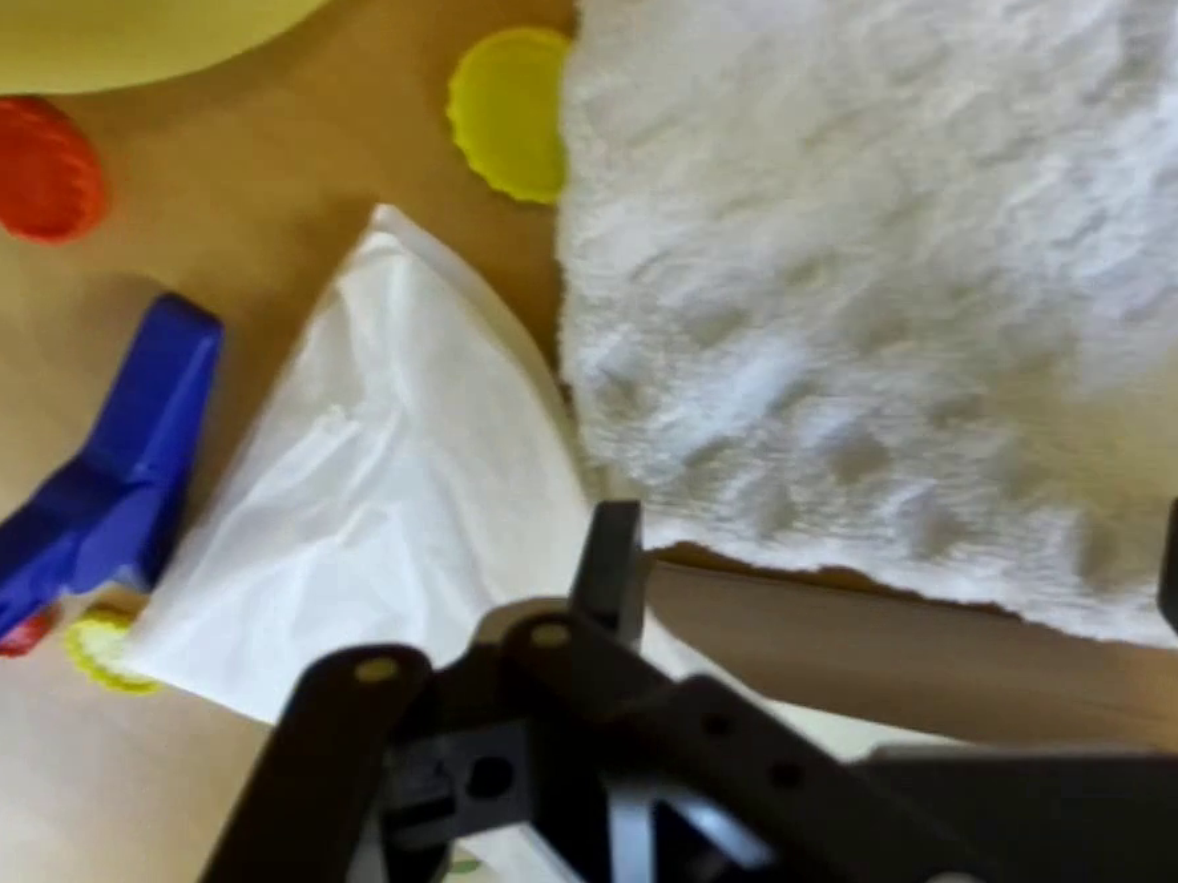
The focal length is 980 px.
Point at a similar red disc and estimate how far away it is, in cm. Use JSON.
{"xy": [28, 170], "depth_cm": 21.1}
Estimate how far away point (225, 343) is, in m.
0.23
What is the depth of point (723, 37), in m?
0.15
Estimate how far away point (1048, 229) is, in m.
0.16
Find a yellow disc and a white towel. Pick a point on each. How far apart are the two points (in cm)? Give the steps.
Yellow disc: pixel (511, 111), depth ≈ 18.5 cm
White towel: pixel (907, 245), depth ≈ 17.1 cm
Difference across the image ≈ 7.8 cm
Depth difference = 18.5 - 17.1 = 1.4 cm
Straight-line distance = √(difference across the image² + depth difference²) = √(7.8² + 1.4²) = 7.9 cm
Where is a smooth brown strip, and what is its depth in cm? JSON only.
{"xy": [907, 649], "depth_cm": 22.6}
